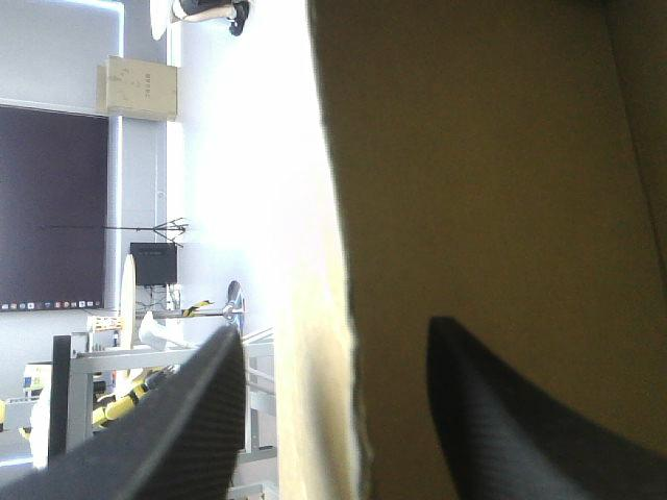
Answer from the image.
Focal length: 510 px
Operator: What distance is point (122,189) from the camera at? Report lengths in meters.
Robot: Around 3.554 meters.
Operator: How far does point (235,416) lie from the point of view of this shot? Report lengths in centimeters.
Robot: Looks like 10.9 centimeters.
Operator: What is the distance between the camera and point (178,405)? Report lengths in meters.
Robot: It's 0.082 meters away.
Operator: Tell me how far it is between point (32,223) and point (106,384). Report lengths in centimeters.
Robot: approx 137.5 centimeters
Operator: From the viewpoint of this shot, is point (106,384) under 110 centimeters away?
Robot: No
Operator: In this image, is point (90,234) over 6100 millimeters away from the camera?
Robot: No
